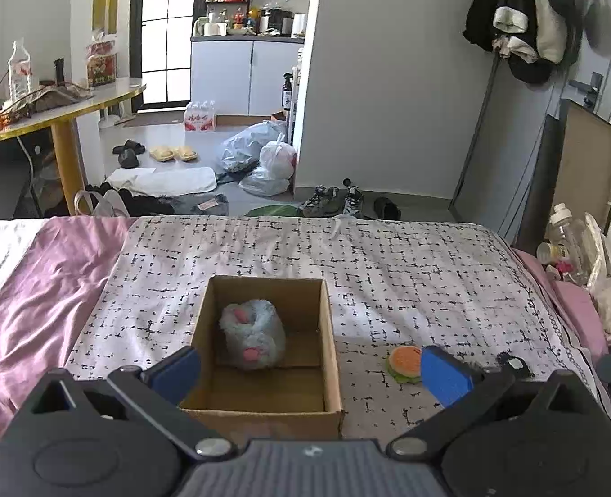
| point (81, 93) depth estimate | 2.3 feet |
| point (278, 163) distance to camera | 5.5 feet |
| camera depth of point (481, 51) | 4.3 feet |
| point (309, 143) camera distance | 5.3 feet |
